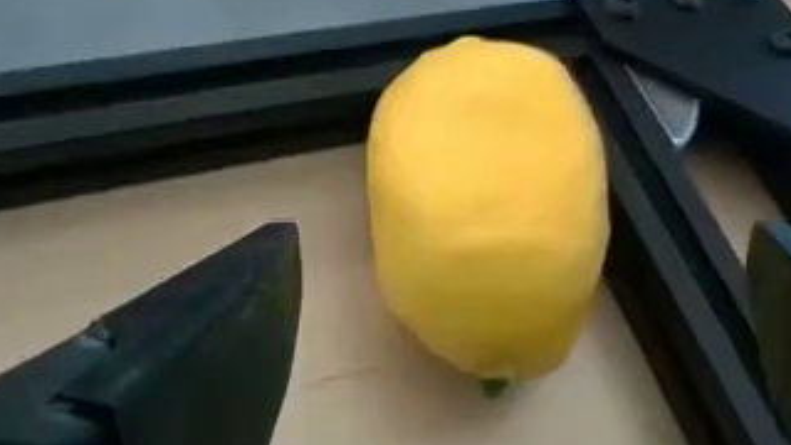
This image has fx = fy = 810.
Question: What's the forward offset of the loose yellow lemon at x=490, y=208 from the fingertips along the tool axis (centimetres)?
Answer: roughly 2.8 cm

Question: how far left-right is the loose yellow lemon at x=490, y=208 relative to the hand
Report lengths in centimetres.
Answer: 0.6 cm left

